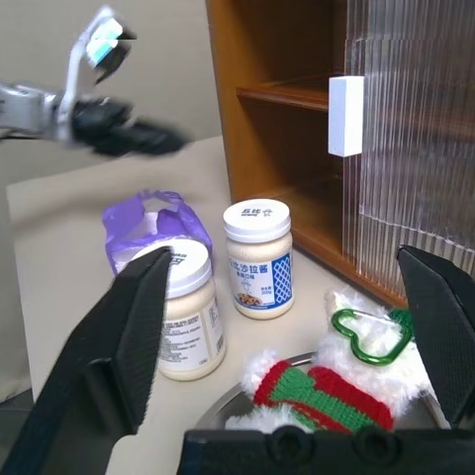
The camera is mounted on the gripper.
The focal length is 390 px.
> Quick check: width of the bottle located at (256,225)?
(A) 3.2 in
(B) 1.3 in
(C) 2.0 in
C
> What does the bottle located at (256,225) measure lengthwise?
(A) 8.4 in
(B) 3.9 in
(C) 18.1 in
B
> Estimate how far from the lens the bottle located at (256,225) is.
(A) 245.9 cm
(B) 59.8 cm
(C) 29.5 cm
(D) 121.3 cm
C
